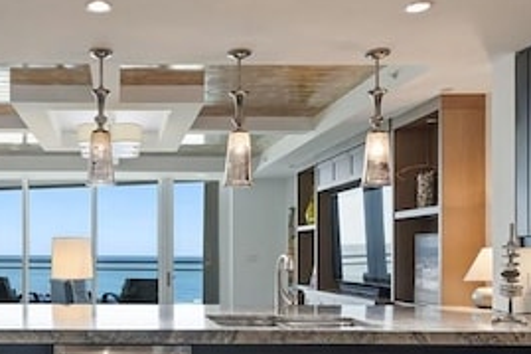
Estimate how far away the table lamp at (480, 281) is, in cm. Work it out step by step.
Edge pixels: (483, 247), (483, 308)
Physical size ≈ 36.9 cm
Apparent size = 308 - 247 = 61 px
Focal length ≈ 730 px
Distance = focal length · physical size / apparent size = 730 · 36.9 / 61 = 441.6 cm
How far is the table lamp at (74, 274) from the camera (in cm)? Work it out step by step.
Edge pixels: (72, 236), (72, 303)
Physical size ≈ 38.6 cm
Apparent size = 303 - 236 = 67 px
Distance = focal length · physical size / apparent size = 730 · 38.6 / 67 = 420.6 cm
